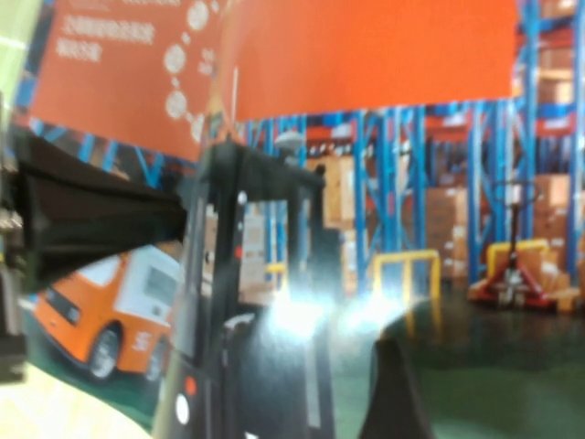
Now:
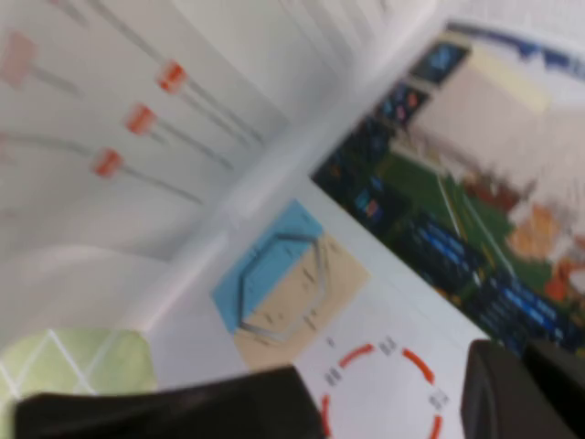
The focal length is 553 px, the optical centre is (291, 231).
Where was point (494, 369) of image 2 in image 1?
on the gripper
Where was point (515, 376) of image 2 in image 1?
on the gripper
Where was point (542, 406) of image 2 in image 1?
on the gripper
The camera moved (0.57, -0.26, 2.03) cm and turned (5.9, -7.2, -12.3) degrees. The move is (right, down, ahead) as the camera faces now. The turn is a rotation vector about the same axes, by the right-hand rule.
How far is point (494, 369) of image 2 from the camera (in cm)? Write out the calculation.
Same point in image 1: it moves with the camera, so can't triangulate
Depth ≈ 10.0 cm
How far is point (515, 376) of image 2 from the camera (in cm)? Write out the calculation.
Same point in image 1: it moves with the camera, so can't triangulate
Depth ≈ 9.8 cm
